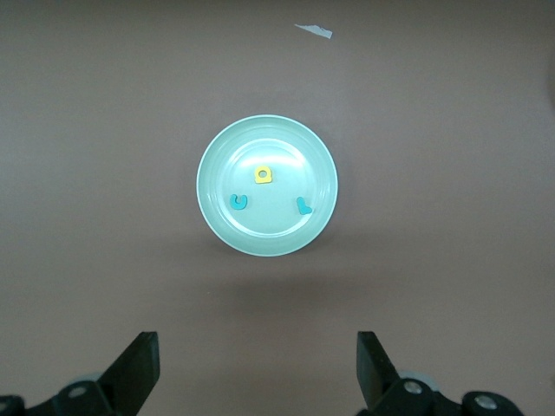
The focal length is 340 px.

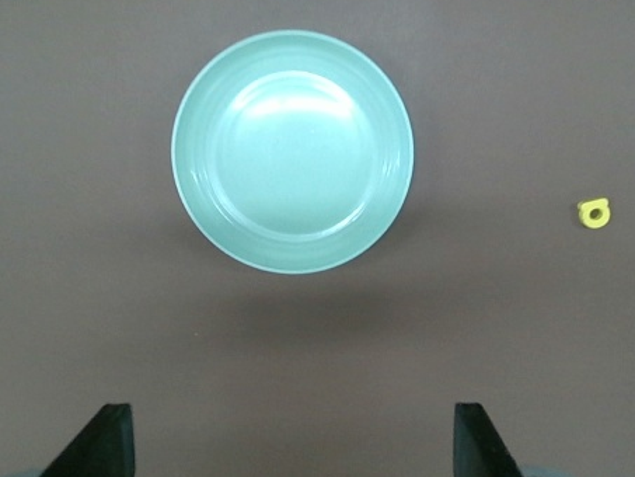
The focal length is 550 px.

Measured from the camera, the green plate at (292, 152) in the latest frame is 46.1 centimetres away.
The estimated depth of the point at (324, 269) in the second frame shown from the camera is 48.6 centimetres.
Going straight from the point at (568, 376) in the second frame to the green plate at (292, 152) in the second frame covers 32.7 centimetres.
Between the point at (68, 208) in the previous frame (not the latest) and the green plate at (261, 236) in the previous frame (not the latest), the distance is 29.6 centimetres.
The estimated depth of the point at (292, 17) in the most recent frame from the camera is 44.5 centimetres.
